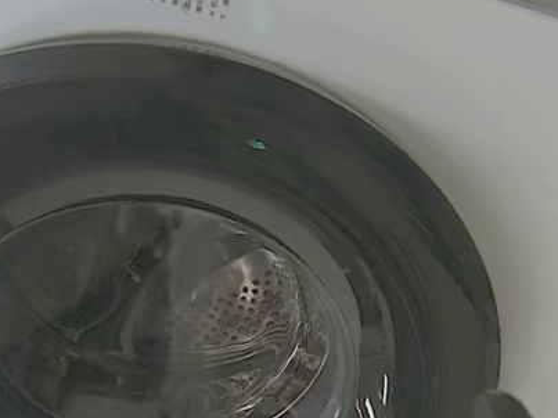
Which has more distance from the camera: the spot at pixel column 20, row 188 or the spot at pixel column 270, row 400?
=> the spot at pixel column 270, row 400
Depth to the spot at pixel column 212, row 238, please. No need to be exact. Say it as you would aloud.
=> forty-eight centimetres
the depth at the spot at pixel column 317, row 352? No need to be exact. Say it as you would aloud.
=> fifty centimetres
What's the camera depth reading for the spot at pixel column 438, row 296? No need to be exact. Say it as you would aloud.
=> forty-two centimetres
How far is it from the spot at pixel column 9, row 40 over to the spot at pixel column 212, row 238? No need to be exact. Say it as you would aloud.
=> eighteen centimetres
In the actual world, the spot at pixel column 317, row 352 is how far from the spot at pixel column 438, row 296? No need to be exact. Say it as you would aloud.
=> twelve centimetres
